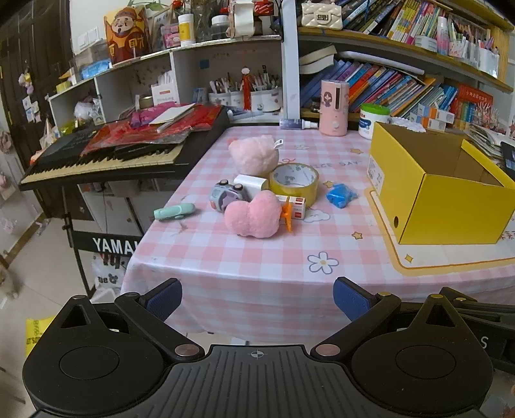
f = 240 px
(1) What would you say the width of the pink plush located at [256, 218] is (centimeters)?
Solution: 5.1 cm
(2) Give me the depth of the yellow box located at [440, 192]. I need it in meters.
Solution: 0.245 m
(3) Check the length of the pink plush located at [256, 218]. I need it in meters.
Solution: 0.076 m
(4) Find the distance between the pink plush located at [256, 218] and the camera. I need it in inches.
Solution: 12.4 in
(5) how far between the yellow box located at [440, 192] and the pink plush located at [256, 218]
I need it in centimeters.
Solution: 25.1 cm
